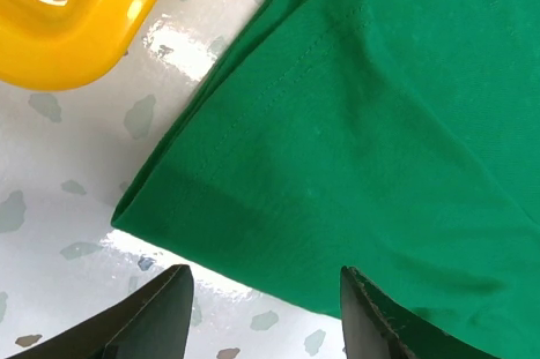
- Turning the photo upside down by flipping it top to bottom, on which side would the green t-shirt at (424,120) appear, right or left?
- Right
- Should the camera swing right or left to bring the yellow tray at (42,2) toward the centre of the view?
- Left
